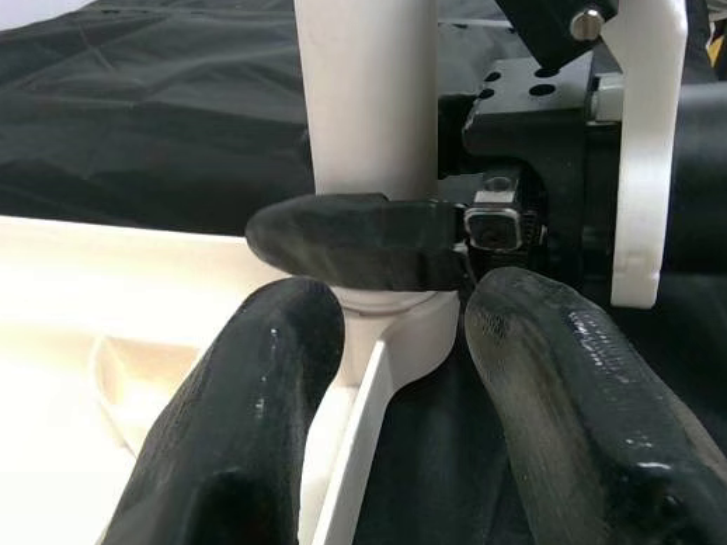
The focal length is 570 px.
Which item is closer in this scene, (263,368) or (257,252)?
(263,368)

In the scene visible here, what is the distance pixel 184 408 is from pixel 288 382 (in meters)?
0.012

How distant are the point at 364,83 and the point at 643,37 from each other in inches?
2.20

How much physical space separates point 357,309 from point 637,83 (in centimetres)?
8.3

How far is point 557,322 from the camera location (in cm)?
7.1

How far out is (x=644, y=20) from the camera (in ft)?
0.302

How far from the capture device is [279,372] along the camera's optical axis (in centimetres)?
6.8

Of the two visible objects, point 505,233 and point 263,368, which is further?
point 505,233

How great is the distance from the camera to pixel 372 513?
14.6cm

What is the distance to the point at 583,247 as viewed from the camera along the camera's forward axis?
0.120 m

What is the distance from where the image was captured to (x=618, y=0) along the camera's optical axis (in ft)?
0.299

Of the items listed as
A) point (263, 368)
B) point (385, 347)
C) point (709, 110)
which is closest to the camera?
point (263, 368)

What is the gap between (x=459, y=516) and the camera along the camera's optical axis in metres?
0.145

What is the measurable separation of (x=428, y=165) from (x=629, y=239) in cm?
5.0

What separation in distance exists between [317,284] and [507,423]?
0.039 meters

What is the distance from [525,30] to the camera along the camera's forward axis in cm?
10.0

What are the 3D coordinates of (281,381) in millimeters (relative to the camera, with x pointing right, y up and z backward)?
(-10, -13, -67)

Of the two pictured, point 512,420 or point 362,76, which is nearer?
point 512,420

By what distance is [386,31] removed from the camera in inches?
4.77

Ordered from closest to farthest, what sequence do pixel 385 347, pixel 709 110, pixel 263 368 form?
pixel 263 368, pixel 709 110, pixel 385 347

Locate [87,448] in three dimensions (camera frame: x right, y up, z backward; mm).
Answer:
(-81, -52, -166)

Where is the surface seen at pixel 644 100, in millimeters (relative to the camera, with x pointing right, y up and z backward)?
(49, 30, -99)

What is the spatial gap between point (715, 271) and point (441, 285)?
57 mm
